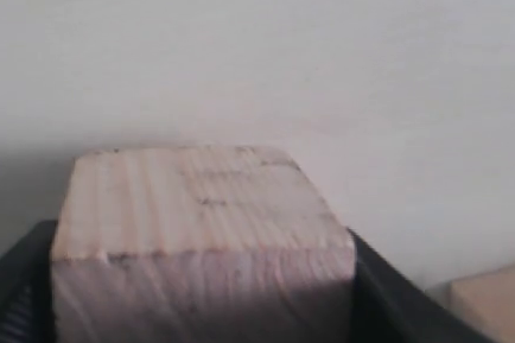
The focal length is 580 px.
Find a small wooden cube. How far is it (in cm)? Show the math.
Pixel: (203, 262)
Endpoints: (53, 284), (350, 284)
Size in pixels = 350 - 53 = 297 px
Physical size ≈ 4.6 cm
Distance from the camera = focal length · physical size / size in pixels = 580 · 4.6 / 297 = 9.0 cm
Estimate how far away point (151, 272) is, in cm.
9.0
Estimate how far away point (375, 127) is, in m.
0.165
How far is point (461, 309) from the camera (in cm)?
17.4
